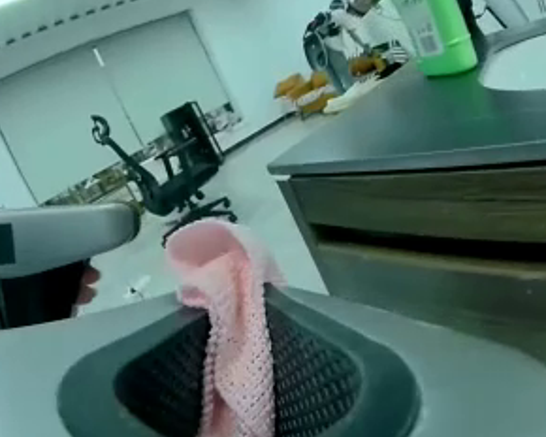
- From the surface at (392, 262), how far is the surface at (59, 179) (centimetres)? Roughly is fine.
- Roughly 428 cm in a straight line.
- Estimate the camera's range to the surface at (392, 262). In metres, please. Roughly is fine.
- Roughly 0.25 m.
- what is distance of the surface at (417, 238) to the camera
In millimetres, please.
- Around 239 mm.
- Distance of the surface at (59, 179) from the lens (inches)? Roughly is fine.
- The depth is 129 in.
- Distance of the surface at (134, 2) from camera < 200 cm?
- no
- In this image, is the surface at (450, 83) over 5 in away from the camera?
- yes
